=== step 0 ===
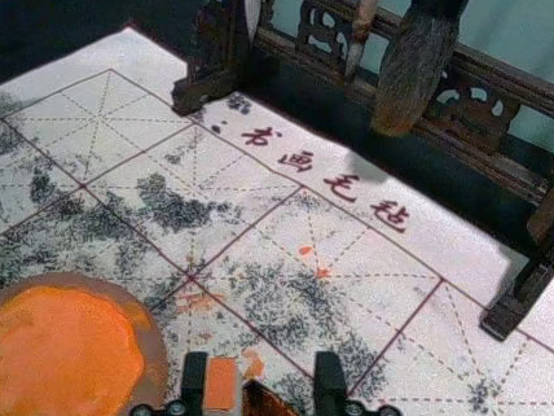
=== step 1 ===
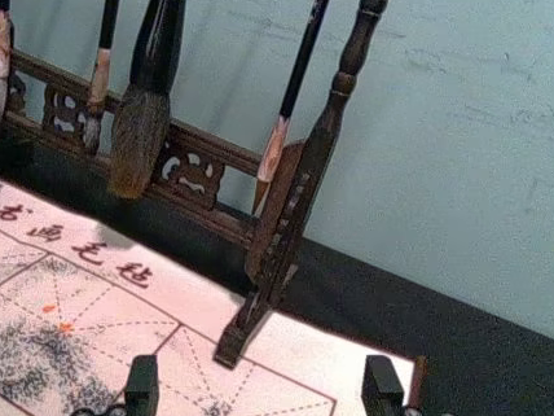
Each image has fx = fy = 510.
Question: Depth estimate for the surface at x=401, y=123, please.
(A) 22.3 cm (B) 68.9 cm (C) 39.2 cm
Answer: C

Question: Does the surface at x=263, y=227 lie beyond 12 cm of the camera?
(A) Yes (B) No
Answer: A

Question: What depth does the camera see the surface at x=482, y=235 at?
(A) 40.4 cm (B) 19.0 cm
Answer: A

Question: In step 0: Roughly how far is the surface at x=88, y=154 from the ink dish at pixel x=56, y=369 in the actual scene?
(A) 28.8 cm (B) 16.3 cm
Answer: B

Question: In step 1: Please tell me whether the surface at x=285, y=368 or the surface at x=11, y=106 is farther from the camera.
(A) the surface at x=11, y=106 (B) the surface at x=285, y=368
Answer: A

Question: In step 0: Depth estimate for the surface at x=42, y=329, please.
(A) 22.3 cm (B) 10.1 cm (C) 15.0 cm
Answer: A

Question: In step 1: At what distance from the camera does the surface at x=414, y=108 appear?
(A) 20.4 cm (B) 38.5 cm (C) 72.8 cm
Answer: B

